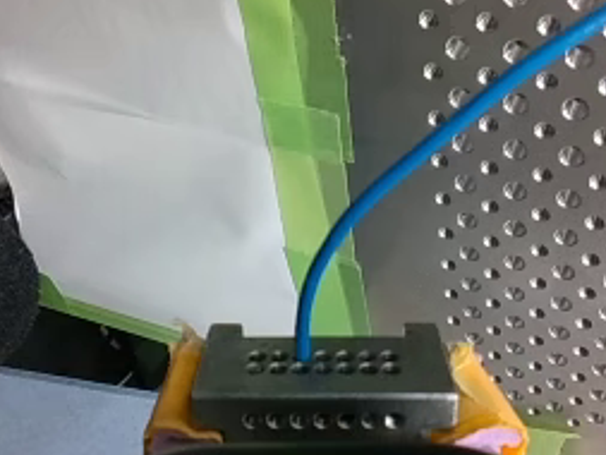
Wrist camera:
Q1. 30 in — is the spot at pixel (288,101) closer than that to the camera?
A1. yes

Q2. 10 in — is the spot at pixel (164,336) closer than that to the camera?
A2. no

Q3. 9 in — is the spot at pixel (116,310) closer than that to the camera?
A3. no

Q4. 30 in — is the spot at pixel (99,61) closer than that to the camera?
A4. yes

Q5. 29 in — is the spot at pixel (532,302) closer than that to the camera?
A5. yes

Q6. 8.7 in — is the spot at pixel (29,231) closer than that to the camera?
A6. no

